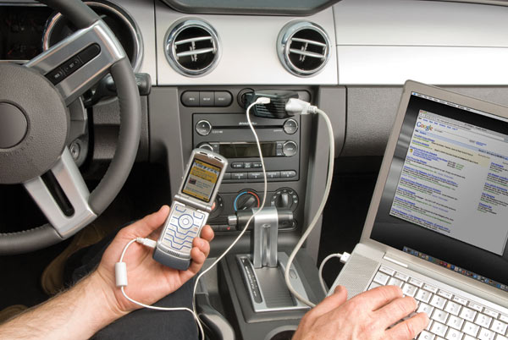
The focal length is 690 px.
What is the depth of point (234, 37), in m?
1.15
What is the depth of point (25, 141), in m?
0.91
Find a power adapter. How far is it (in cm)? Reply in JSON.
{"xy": [273, 103], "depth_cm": 113.7}
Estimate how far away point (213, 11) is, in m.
1.13
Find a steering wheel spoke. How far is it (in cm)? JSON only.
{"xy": [79, 60], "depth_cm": 93.1}
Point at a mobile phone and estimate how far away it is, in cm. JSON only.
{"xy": [190, 208], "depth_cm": 105.2}
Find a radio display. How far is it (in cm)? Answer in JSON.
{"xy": [247, 150], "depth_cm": 120.9}
